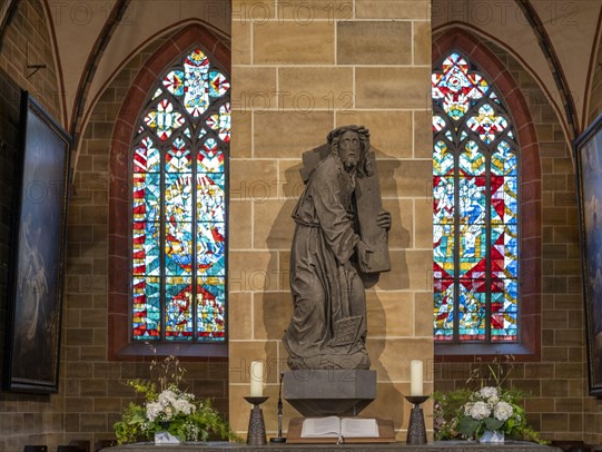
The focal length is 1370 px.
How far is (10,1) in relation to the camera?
1457 cm

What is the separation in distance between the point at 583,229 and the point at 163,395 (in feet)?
30.3

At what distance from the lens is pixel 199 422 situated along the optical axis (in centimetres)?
861

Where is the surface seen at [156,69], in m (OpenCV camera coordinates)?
(-2.05, -2.22, 19.42)

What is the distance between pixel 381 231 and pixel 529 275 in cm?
997

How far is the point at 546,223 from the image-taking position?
18.8 meters

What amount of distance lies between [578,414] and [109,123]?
756 centimetres

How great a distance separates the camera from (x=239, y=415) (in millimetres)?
9488

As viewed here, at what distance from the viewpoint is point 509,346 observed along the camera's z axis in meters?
18.6

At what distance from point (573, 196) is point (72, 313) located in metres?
7.06

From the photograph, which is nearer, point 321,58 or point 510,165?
point 321,58

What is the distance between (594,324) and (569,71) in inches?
143

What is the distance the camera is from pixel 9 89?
49.9 feet

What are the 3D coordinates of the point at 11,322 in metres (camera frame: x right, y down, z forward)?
(-3.12, 1.04, 14.78)

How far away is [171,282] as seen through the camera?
19.2m

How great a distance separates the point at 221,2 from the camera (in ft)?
62.6

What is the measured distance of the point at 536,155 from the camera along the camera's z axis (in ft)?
62.3

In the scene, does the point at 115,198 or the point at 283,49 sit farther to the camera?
the point at 115,198

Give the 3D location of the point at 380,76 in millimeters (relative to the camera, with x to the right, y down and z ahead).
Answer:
(568, -1076, 9839)

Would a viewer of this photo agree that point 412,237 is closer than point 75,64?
Yes

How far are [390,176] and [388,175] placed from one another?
1 cm
